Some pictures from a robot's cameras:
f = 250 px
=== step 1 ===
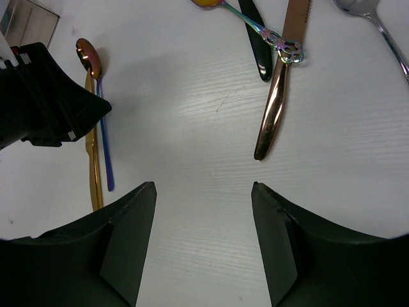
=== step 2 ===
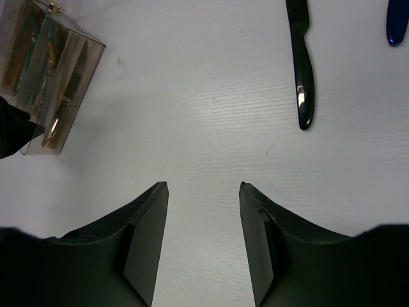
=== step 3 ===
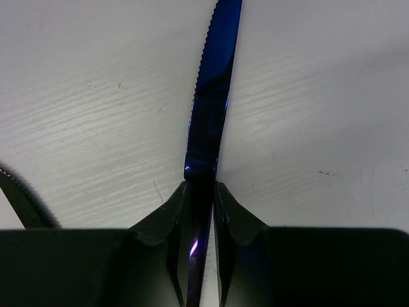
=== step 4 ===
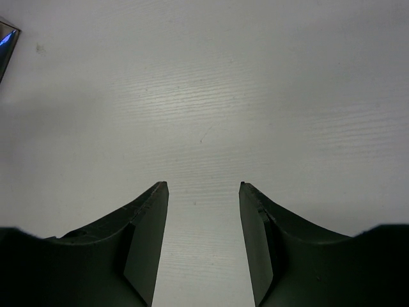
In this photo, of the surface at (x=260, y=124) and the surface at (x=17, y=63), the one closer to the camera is the surface at (x=260, y=124).
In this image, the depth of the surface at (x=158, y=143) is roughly 0.290m.
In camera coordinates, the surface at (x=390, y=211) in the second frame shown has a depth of 0.208m.
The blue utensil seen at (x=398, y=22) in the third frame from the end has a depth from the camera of 0.206m.
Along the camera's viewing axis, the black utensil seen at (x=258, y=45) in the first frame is 0.239m out.
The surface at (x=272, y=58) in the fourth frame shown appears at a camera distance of 0.247m.
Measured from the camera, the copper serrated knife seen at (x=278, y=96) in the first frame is 0.232m away.
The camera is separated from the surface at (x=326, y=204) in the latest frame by 0.234m.
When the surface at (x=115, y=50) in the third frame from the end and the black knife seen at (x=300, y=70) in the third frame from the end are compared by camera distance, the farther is the surface at (x=115, y=50) in the third frame from the end.
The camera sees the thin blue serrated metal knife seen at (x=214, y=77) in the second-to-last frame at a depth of 0.136m.
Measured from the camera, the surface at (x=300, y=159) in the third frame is 0.144m away.
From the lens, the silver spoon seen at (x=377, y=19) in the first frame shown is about 0.198m away.
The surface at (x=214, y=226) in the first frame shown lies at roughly 0.267m from the camera.
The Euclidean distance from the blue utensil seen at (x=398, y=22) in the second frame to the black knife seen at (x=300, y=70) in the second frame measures 0.081m.
